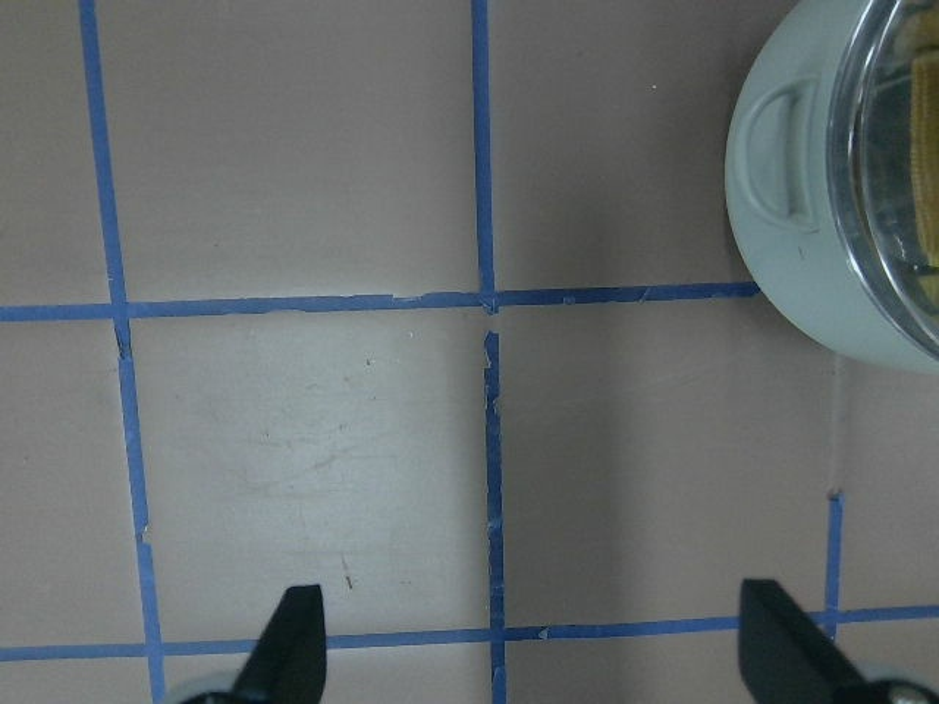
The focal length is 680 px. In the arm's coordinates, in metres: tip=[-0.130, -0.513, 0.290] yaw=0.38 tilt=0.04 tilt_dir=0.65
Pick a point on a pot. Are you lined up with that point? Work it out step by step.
Pot: at (801, 222)
Where the gripper would land: (477, 395)
Error right in the image ≈ 0.153 m
Error up in the image ≈ 0.100 m
Image right, in the arm's axes = (cos(yaw), sin(yaw)) = (cos(0.38), sin(0.38)) = (0.929, 0.371)
Image up, in the arm's axes = (-sin(yaw), cos(yaw)) = (-0.371, 0.929)
Move = error right · image right + error up · image up = 0.153 · (0.929, 0.371) + 0.100 · (-0.371, 0.929) = (0.105, 0.150) m
Goal = tip + move = (-0.130, -0.513) + (0.105, 0.150) = (-0.025, -0.363) m
Distance to move = √(0.105² + 0.150²) = 0.183 m
Lined up (within 0.02 m)? 0.183 ≥ 0.02, so no
